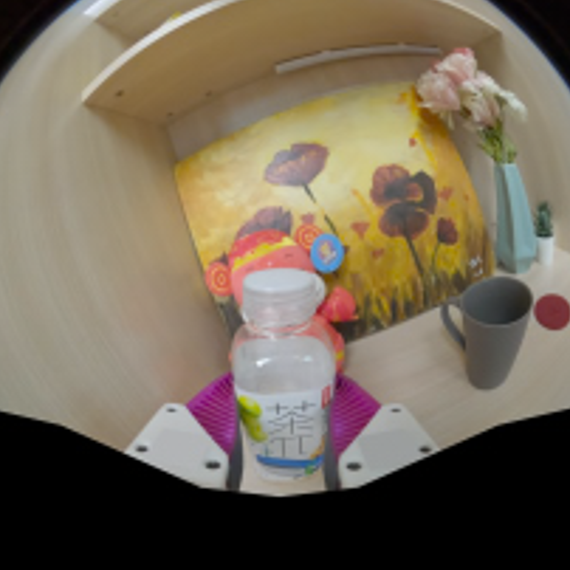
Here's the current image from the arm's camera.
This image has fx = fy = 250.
quick q: the spot at pixel (387,165) farther from cam than the spot at pixel (173,354)? True or false? -> true
If I'm looking through this camera, how far away is the spot at pixel (455,241) (meters)? Round it. -> ~0.33 m
Tell me the distance between the camera and the spot at pixel (294,187). Answer in meters. Round it. -> ~0.36 m
which one is more distant the spot at pixel (280,252) or the spot at pixel (108,356) -> the spot at pixel (280,252)
How far into the scene is the spot at pixel (286,371), counting from the camera (meters)? Round it. -> ~0.11 m
